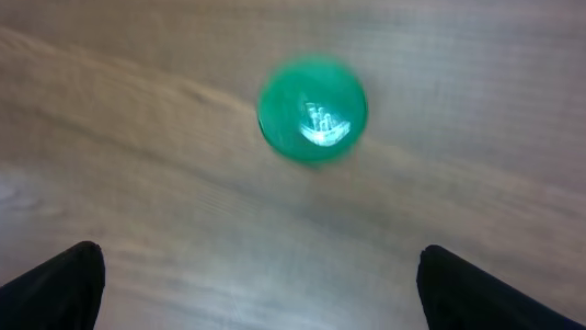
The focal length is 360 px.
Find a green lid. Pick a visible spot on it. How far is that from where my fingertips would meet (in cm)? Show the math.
Where the fingertips would meet: pixel (262, 261), depth ≈ 9.5 cm
Green lid: pixel (311, 109), depth ≈ 20.7 cm
Ahead = object depth - fingertip depth = 20.7 - 9.5 = 11.2 cm
Right of the fingertips ≈ 2.8 cm
Down from the fingertips ≈ -4.7 cm
Total distance = √(ahead² + right² + down²) = √(11.2² + 2.8² + (-4.7)²) = 12.5 cm
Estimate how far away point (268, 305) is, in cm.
30.9
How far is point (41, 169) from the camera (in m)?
0.366
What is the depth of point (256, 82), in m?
0.304
